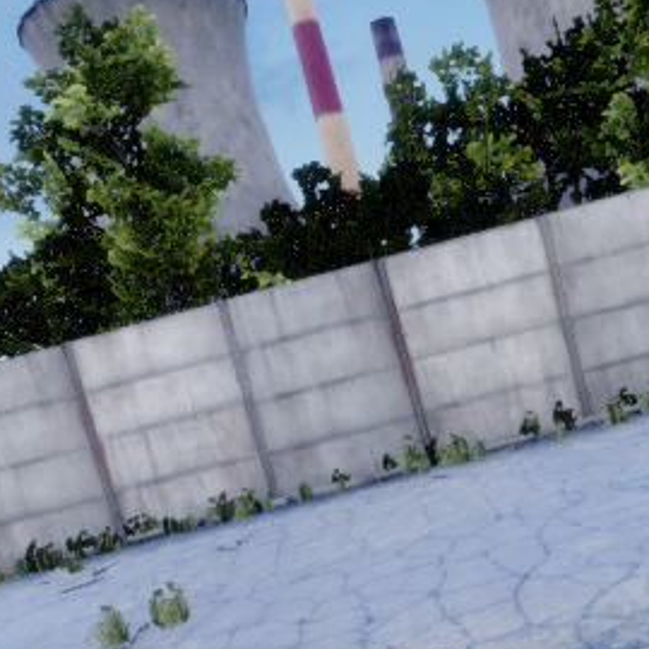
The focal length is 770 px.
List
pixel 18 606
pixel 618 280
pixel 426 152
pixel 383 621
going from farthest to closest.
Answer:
pixel 426 152, pixel 618 280, pixel 18 606, pixel 383 621

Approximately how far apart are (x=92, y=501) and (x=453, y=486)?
7001 mm

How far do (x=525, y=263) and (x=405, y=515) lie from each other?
538cm

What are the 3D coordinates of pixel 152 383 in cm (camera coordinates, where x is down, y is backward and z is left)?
(114, -1433, 300)

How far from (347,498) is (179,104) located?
77.5 meters

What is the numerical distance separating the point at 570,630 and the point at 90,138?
14567 mm

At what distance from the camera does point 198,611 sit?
8.31 metres

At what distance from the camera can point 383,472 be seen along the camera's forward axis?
13165mm

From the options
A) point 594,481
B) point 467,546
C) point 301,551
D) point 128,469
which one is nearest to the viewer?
point 467,546

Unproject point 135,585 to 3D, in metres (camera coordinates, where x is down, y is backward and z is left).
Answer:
(3.57, -10.51, 2.51)

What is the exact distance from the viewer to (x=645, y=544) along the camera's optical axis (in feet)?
20.6

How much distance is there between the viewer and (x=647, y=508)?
7263 millimetres

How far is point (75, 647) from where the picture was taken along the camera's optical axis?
8309 millimetres

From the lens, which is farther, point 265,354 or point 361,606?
point 265,354

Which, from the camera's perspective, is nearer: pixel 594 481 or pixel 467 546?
pixel 467 546

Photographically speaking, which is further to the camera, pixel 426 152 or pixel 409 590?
pixel 426 152

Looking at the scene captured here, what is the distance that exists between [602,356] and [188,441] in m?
7.57

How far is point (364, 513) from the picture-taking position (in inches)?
430

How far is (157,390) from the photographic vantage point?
47.0ft

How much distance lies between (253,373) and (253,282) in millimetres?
3691

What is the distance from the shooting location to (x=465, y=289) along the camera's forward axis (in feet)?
43.8

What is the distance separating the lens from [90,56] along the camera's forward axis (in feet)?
55.7

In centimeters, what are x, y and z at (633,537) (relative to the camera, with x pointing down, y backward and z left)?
(195, -655, -282)
